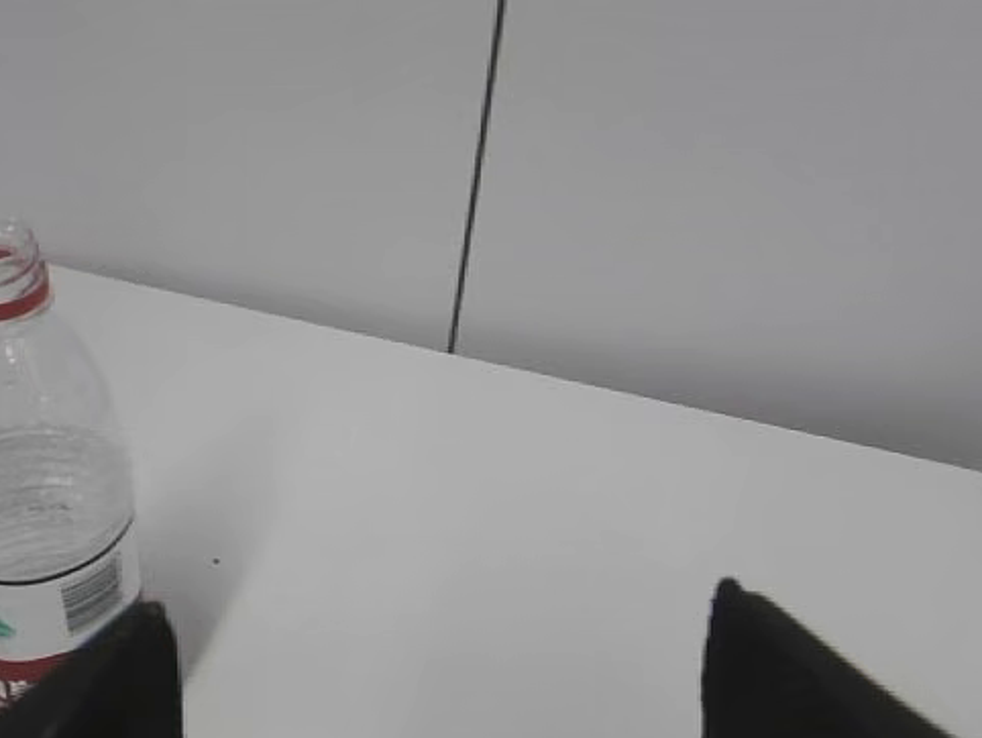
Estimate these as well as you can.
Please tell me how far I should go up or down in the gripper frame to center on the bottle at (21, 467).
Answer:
4.6 centimetres down.
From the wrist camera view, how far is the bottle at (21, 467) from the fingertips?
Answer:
19.9 centimetres.
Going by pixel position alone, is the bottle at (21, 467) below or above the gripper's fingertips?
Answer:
Above.
